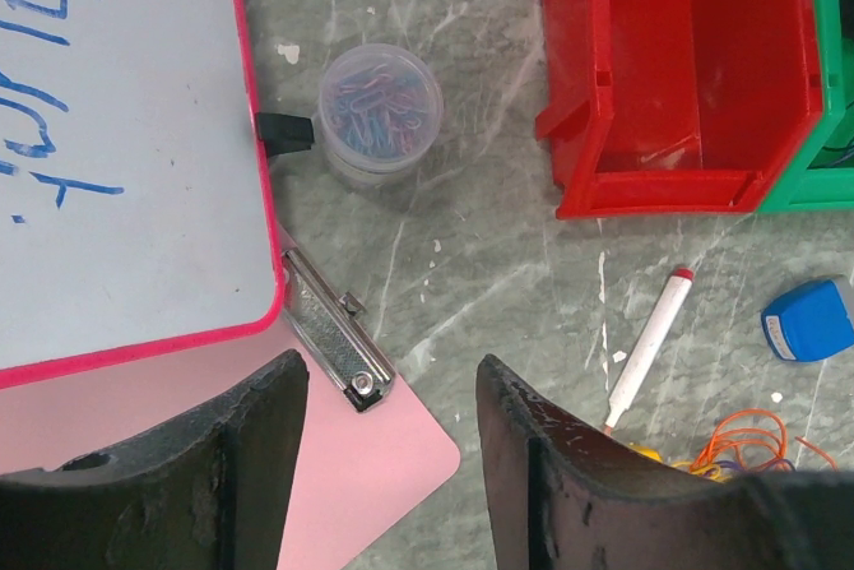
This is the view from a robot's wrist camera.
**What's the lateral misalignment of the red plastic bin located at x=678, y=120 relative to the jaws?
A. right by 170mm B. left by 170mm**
A. right by 170mm

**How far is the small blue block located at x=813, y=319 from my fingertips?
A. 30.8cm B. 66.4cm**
A. 30.8cm

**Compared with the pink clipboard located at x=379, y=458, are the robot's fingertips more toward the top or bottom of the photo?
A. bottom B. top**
B. top

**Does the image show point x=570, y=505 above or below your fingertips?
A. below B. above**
A. below

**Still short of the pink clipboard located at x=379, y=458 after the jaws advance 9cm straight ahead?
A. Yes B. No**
B. No

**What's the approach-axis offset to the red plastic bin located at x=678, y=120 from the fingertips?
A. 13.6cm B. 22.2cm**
B. 22.2cm

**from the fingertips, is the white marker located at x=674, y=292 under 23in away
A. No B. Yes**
B. Yes

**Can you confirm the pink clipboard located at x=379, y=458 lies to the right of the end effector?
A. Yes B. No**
B. No

